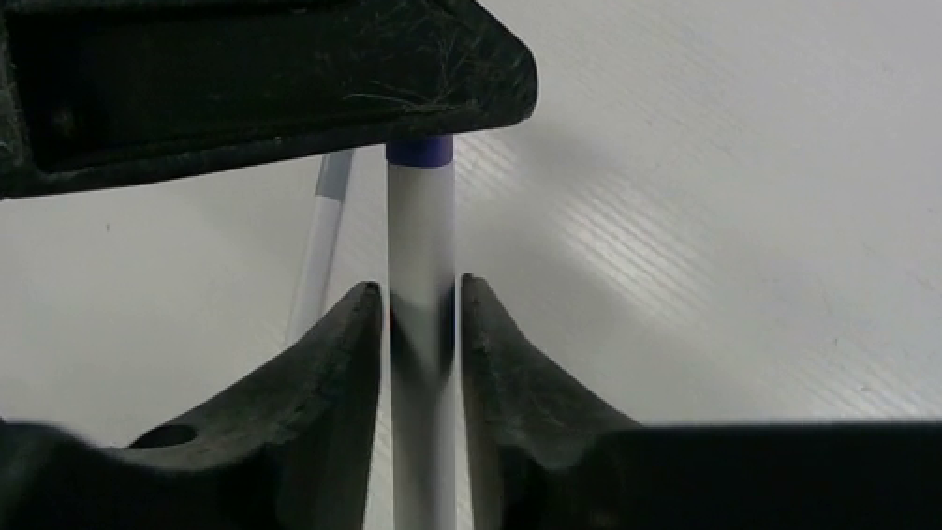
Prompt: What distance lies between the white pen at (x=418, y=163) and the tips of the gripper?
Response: My estimate: 0.029 metres.

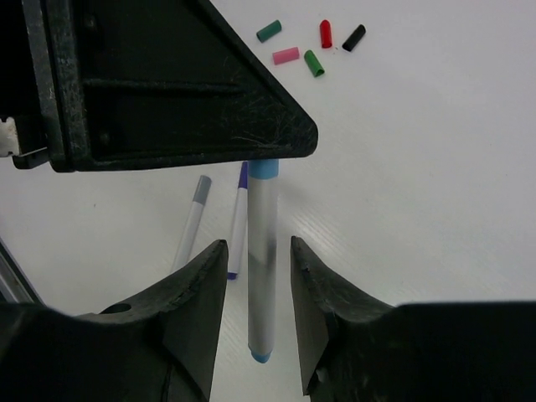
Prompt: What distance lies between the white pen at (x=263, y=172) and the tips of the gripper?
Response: My estimate: 0.035 metres.

